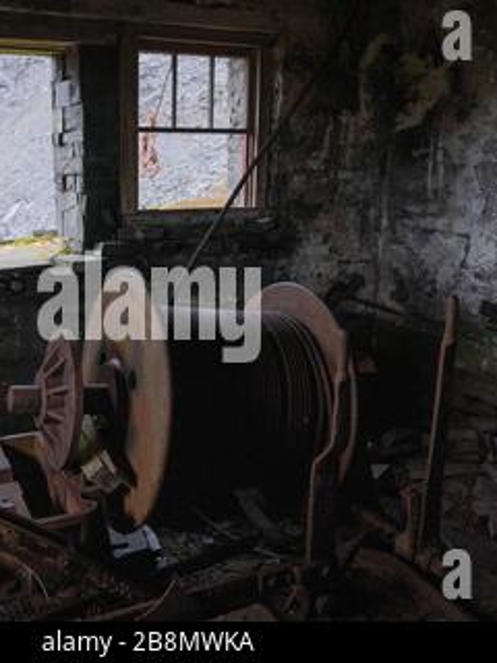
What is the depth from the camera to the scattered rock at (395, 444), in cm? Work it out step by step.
Edge pixels: (375, 447), (421, 439)
Physical span parallel to the image plane ≈ 34.6 cm
Span in the image = √((421 - 375)² + (447 - 439)²) = 47 px
Focal length ≈ 690 px
Depth = focal length × physical span / span in the image = 690 × 34.6 / 47 = 508.0 cm
